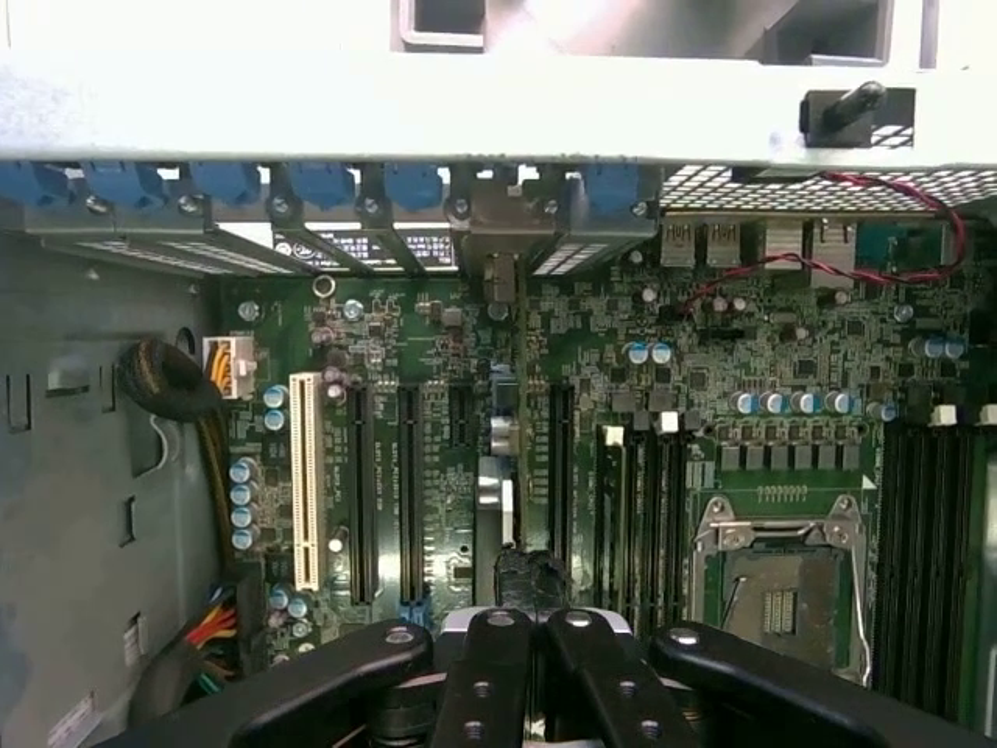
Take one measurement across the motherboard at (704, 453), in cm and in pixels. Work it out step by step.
Real size ≈ 31.3 cm
Endpoints: (229, 434), (974, 464)
Size in pixels = sqrt((974 - 229)^2 + (464 - 434)^2) = 746 px
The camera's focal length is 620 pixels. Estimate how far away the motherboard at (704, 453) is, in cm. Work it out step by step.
Depth = focal length * real size / size in pixels = 620 * 31.3 / 746 = 26.0 cm
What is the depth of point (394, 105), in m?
0.097
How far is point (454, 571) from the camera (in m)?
0.256
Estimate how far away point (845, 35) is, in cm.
23.5
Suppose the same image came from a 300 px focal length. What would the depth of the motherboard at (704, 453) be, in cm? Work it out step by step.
Depth = focal length * real size / size in pixels = 300 * 31.3 / 746 = 12.6 cm
